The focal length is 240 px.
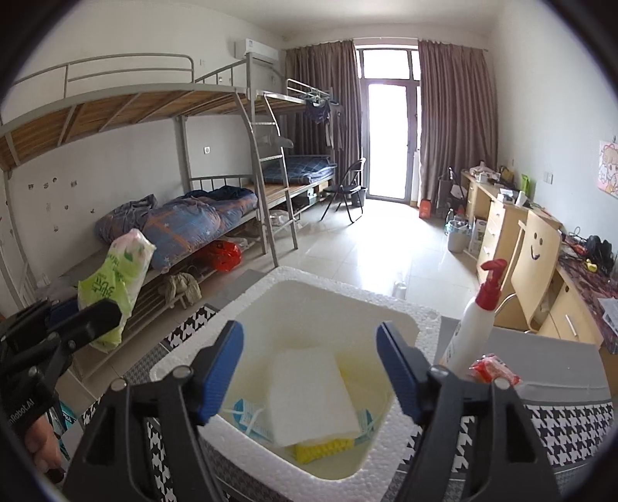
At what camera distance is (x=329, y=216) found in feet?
10.14

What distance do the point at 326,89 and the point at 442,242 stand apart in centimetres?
282.0

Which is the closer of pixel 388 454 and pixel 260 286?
pixel 388 454

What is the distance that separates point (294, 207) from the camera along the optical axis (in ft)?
9.73

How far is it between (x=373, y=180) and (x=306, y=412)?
3848mm

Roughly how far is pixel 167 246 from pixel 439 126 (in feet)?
11.56

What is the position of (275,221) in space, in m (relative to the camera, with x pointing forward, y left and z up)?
(2.295, 0.334, 0.414)

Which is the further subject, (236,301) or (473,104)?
(473,104)

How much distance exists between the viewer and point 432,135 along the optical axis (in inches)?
105.96

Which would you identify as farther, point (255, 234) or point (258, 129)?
point (255, 234)

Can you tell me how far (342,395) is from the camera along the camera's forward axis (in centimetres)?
19.5

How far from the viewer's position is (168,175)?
200.2 centimetres

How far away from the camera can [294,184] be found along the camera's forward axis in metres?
2.87

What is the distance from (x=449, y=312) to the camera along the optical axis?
1.44 meters

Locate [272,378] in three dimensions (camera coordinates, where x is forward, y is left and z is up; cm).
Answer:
(22.1, 3.8, -11.8)

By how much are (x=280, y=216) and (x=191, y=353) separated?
2.28 m

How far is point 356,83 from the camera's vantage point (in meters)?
2.76
